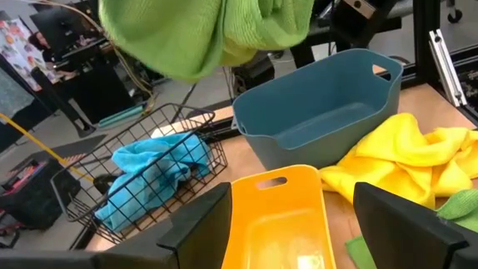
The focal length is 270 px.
The teal bin located at (324, 108) has a depth from the camera of 57.8 cm.
The teal bin located at (324, 108) measures 24.6 cm across.
From the lens, the orange bin located at (275, 225) is about 40.9 cm away.
